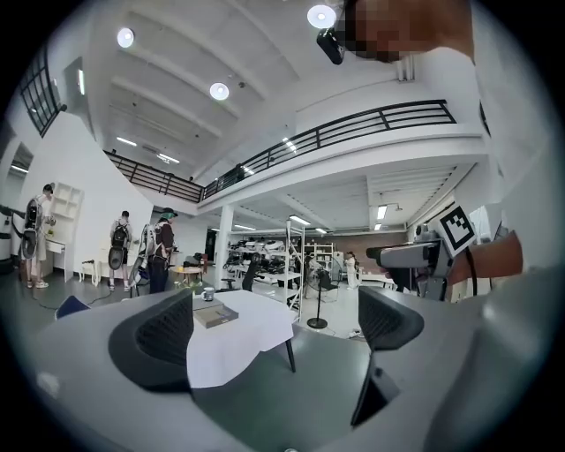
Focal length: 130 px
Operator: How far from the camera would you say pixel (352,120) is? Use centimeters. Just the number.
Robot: 212
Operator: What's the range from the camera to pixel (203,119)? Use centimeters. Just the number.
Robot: 430
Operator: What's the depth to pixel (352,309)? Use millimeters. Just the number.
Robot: 2976
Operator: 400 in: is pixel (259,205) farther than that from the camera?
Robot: No.
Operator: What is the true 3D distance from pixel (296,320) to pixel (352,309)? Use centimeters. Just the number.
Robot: 165
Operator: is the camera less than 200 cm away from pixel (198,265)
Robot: No.
